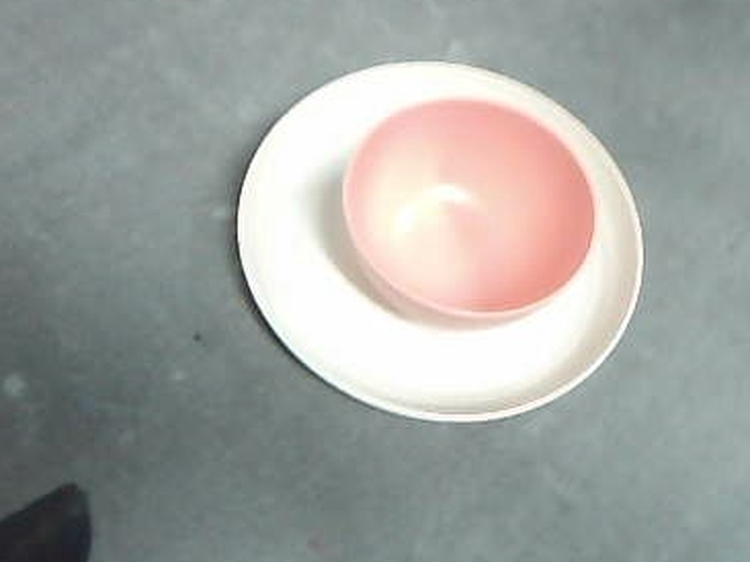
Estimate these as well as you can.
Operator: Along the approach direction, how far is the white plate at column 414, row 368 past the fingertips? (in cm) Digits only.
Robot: 29.2
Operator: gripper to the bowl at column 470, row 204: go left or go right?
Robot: right
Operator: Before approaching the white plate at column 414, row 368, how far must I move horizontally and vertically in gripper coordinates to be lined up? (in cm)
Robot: left: 1.2, down: 12.1
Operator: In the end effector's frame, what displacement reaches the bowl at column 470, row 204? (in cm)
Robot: right: 1.6, down: 6.3, forward: 37.2
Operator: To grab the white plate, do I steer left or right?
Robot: left
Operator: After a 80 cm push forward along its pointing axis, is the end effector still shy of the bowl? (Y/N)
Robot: N
